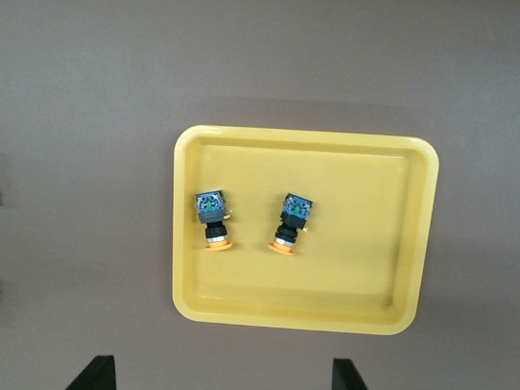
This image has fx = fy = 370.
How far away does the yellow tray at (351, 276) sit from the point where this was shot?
0.524 meters
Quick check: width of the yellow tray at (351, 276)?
0.332 meters
